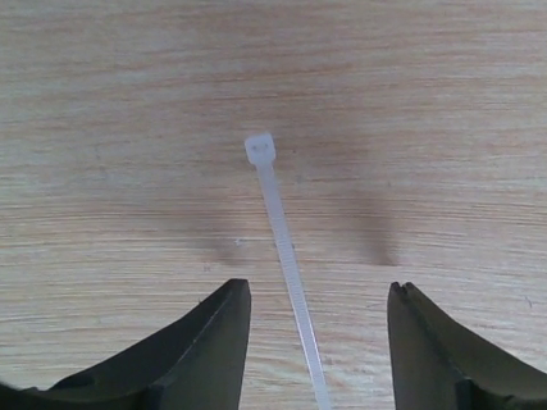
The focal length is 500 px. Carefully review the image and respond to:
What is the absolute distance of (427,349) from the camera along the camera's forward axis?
0.292 feet

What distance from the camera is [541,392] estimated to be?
62mm

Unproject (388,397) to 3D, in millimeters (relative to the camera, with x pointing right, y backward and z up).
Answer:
(42, -175, -70)

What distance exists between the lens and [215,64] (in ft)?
0.459

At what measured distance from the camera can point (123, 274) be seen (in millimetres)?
165

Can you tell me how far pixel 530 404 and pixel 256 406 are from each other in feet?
0.495

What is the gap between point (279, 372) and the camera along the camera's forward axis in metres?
0.174

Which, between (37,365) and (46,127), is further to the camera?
(37,365)

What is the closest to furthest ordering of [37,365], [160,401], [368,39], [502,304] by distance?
[160,401], [368,39], [502,304], [37,365]

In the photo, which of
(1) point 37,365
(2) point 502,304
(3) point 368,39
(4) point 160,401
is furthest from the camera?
(1) point 37,365

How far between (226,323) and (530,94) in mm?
102

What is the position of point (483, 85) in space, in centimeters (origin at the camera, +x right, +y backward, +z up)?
(5.8, -13.5, 3.3)

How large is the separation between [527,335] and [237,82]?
0.409 ft

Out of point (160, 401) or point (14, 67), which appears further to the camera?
point (14, 67)

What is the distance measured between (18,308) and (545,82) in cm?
17.8

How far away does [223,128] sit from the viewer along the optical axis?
146 mm

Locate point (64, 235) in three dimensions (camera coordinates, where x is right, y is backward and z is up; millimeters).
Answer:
(-65, -162, -10)

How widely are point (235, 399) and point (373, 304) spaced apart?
6.0cm

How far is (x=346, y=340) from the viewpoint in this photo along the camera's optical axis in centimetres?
16.8

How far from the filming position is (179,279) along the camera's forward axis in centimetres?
16.4

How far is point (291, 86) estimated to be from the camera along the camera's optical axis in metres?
0.140

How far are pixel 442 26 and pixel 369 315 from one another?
91 millimetres

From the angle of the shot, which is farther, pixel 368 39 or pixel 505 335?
pixel 505 335
